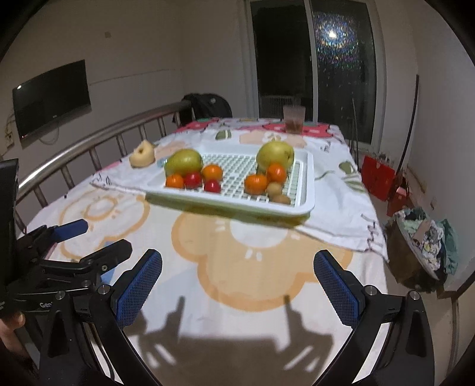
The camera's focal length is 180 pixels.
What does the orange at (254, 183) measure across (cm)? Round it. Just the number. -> 4
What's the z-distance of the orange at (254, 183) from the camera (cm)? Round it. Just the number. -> 29
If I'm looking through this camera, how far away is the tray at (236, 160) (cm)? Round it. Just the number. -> 44
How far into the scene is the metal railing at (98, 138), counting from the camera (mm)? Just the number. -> 534
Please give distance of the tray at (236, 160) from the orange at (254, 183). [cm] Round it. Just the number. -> 17
